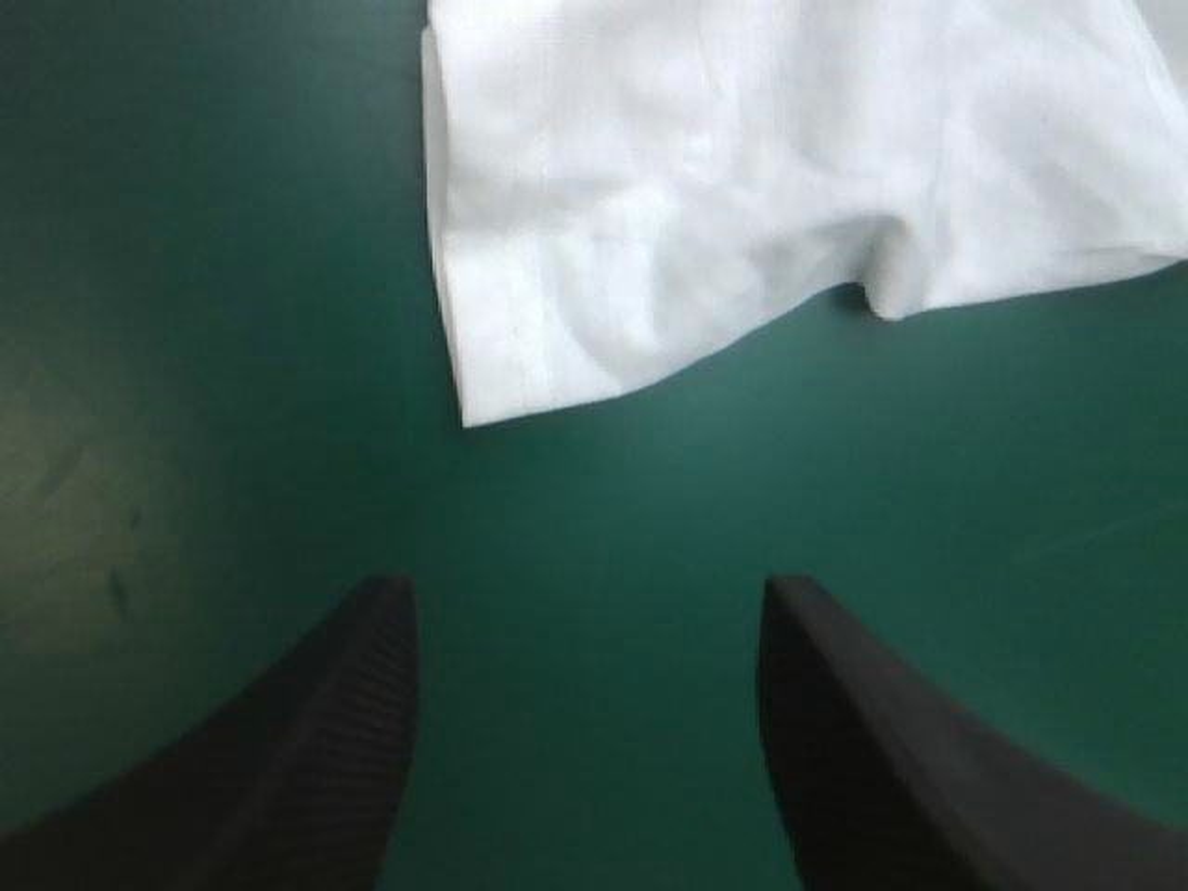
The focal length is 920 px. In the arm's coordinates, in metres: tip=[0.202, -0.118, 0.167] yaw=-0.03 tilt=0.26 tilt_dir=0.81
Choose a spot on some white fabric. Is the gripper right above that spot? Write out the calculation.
White fabric: at (658, 171)
Where the gripper would land: (522, 473)
Gap right in the picture ≈ 0.031 m
Gap up in the picture ≈ 0.066 m
Picture right, in the arm's axes = (cos(yaw), sin(yaw)) = (cos(-0.03), sin(-0.03)) = (1.000, -0.030)
Picture up, in the arm's axes = (-sin(yaw), cos(yaw)) = (0.030, 1.000)
Move = gap right · picture right + gap up · picture up = 0.031 · (1.000, -0.030) + 0.066 · (0.030, 1.000) = (0.033, 0.065) m
Goal = tip + move = (0.202, -0.118) + (0.033, 0.065) = (0.235, -0.053) m
Distance to move = √(0.033² + 0.065²) = 0.073 m
Lined up (within 0.02 m)? 0.073 ≥ 0.02, so no
